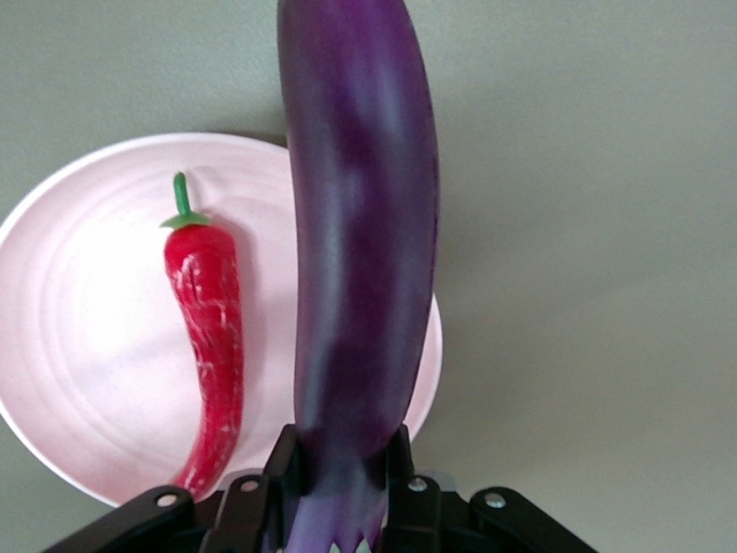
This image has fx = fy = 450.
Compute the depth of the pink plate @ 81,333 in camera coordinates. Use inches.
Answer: About 8.1 inches.
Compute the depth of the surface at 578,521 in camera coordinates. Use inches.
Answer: About 11.3 inches.
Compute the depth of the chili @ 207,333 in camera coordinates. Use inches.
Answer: About 7.7 inches.
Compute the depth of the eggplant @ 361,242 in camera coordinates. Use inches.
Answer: About 4.2 inches.
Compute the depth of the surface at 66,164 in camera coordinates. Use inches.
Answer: About 7.4 inches.
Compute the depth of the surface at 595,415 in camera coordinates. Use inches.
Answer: About 10.2 inches.
